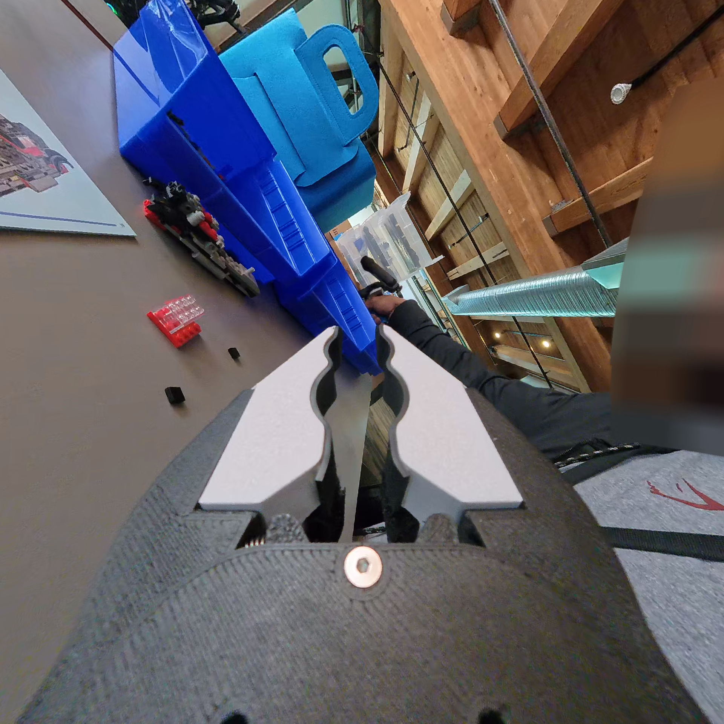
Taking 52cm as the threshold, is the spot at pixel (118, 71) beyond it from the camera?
No.
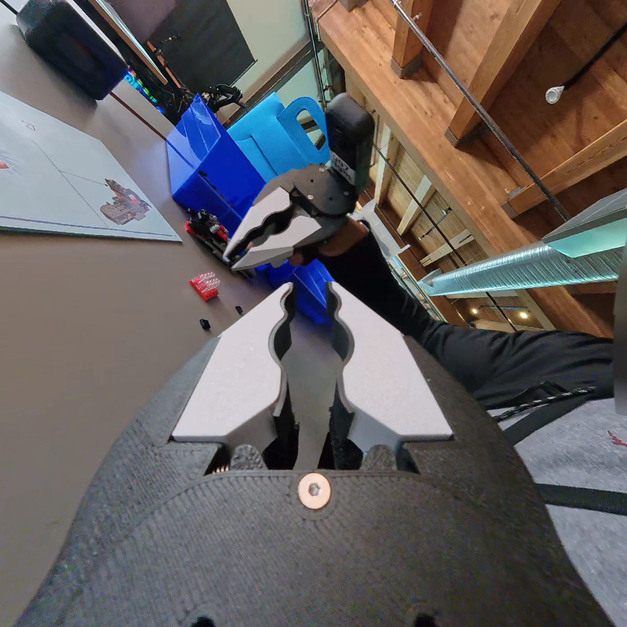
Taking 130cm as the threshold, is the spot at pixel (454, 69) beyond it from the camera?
Yes.
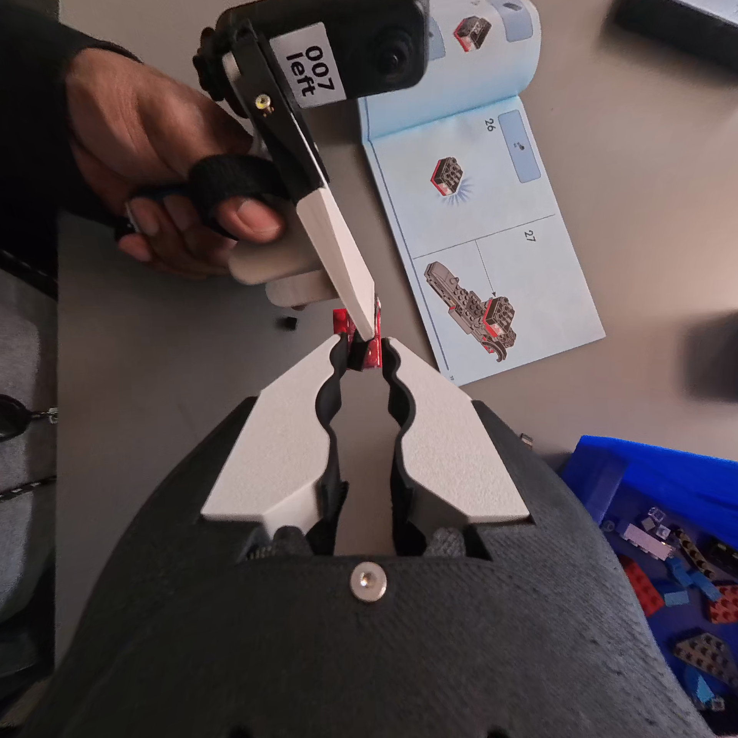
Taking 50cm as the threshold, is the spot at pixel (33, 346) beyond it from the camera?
No.
